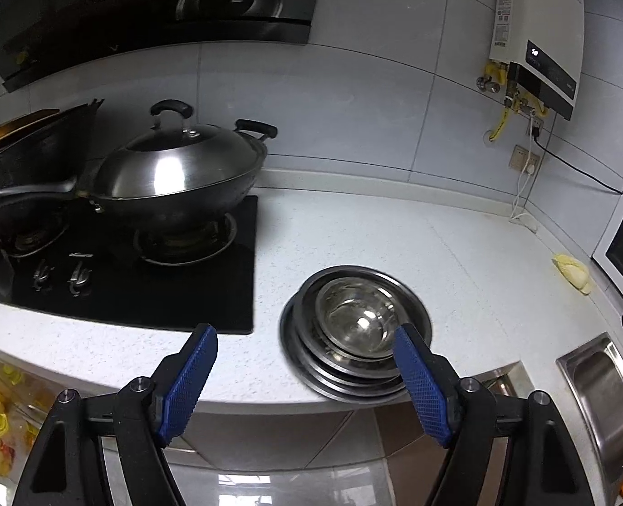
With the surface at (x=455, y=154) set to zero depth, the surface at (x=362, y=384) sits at -439 mm.
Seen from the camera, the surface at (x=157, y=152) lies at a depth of 320 mm.
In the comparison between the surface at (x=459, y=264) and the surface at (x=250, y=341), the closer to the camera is the surface at (x=250, y=341).
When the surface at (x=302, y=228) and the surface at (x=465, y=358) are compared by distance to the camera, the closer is the surface at (x=465, y=358).
